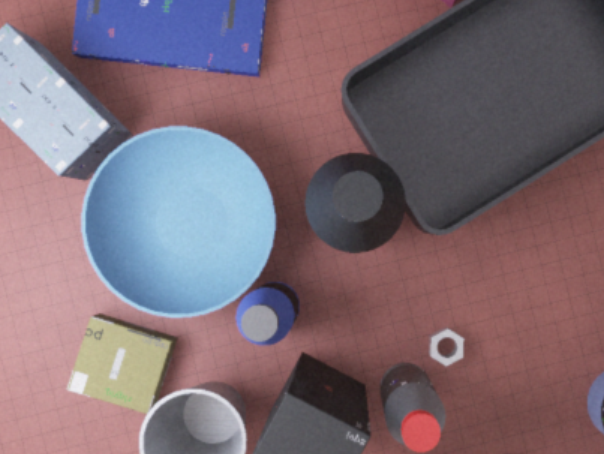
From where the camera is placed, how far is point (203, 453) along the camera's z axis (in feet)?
2.339

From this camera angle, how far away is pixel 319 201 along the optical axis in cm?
51.8

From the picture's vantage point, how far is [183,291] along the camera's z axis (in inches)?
28.27

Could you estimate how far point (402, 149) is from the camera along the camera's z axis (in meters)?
0.724

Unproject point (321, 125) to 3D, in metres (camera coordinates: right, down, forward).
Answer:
(0.020, -0.103, 0.732)

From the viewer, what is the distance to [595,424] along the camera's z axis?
705 mm

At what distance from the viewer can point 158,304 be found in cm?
69.7

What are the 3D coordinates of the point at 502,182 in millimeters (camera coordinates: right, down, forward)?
(204, -46, 717)

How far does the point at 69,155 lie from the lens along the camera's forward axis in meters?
0.675

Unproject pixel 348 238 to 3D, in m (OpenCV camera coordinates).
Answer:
(0.034, 0.009, 0.520)

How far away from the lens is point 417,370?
2.265ft

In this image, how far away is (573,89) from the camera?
71.3 centimetres
